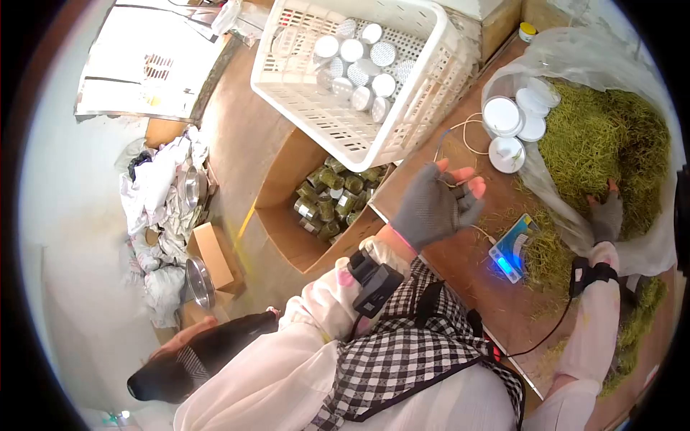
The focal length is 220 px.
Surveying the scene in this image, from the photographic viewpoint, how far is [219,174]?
87.08 inches

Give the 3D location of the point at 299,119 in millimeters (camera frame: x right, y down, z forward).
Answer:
(-137, -242, 476)

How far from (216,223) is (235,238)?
586 mm

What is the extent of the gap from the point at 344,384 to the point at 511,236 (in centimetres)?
42.6

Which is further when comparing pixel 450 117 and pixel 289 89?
pixel 289 89

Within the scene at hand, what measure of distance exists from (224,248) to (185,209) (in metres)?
0.802

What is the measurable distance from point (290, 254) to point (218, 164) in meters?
1.941

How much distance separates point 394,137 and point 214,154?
2708mm

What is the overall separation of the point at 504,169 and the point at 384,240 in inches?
12.54

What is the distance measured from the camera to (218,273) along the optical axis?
5.898 ft

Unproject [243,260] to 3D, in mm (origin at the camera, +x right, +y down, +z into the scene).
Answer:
(-1168, 410, 2048)

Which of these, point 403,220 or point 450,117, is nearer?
point 403,220

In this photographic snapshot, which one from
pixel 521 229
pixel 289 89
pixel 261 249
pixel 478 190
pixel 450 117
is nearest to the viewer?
pixel 478 190

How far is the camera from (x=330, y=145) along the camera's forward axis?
436 millimetres

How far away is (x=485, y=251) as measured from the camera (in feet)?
1.414

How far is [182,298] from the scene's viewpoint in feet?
12.021

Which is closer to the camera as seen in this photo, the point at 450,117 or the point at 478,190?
the point at 478,190

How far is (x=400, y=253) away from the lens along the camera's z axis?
29.3 cm

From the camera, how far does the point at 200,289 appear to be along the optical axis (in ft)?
6.503

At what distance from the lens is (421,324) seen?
0.303 metres

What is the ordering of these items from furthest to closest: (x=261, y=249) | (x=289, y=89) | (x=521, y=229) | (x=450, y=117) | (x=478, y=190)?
1. (x=261, y=249)
2. (x=289, y=89)
3. (x=450, y=117)
4. (x=521, y=229)
5. (x=478, y=190)

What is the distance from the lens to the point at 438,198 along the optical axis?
0.303 m

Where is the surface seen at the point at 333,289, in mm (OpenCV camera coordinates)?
(-30, 89, 279)
